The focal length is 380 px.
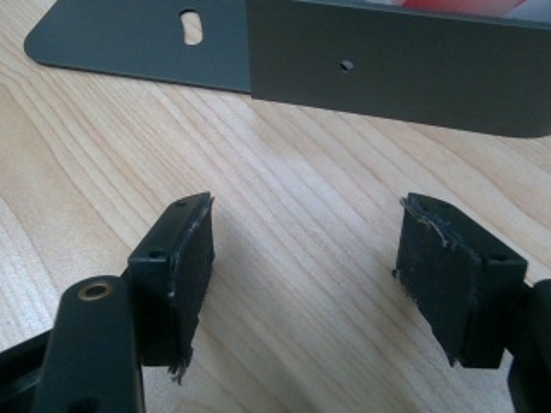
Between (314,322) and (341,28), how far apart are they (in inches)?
3.34

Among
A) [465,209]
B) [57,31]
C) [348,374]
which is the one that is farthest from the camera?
[57,31]

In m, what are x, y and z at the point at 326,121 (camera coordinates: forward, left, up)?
(0.136, -0.018, 0.031)

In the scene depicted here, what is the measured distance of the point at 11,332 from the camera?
99 mm

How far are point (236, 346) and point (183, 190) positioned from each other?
0.052 meters

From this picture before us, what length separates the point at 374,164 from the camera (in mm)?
127

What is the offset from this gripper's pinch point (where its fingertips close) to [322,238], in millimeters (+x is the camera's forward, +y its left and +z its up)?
(1, -7, -3)

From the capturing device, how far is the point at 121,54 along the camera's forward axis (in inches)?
6.01

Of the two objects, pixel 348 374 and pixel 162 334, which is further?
pixel 348 374

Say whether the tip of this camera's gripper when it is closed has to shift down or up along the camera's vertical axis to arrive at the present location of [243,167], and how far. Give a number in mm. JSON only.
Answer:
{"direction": "up", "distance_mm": 19}

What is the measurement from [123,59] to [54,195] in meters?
0.065

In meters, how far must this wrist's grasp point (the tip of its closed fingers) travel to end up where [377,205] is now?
0.027

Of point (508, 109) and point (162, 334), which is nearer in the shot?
point (162, 334)

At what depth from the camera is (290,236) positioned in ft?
0.372

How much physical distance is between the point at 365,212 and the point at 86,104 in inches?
4.35

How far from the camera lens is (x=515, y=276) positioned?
62 mm

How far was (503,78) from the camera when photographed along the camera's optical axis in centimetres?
11.4

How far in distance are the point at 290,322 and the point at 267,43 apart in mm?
86

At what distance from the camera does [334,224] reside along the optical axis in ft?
0.379

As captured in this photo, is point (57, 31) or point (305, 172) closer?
point (305, 172)

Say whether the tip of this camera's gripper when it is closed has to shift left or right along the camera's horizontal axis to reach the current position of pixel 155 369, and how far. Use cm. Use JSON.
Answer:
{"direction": "left", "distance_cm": 3.8}

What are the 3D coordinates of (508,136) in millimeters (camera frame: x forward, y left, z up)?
(133, -83, 25)

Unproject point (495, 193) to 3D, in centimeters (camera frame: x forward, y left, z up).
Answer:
(12.1, -7.1, 0.4)

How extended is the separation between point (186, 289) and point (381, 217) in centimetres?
6.8

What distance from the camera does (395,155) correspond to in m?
0.129

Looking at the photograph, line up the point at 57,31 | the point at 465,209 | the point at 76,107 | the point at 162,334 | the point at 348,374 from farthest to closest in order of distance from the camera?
the point at 57,31 > the point at 76,107 > the point at 465,209 > the point at 348,374 > the point at 162,334

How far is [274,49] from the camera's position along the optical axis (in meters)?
0.121
